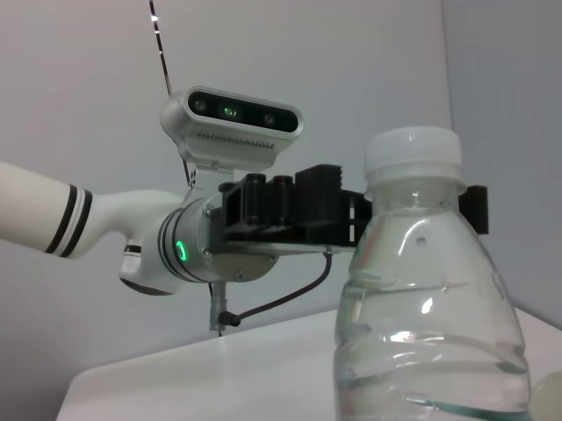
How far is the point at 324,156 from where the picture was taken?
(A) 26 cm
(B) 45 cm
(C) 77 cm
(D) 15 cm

C

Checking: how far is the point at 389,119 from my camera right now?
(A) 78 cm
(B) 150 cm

A

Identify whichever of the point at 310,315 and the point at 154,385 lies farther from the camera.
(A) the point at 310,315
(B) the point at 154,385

A

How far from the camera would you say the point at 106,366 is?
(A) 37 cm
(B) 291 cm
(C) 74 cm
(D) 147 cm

C

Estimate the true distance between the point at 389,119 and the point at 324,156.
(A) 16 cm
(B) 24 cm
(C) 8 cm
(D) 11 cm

D

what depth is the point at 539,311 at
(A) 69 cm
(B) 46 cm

A

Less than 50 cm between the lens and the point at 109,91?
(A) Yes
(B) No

B

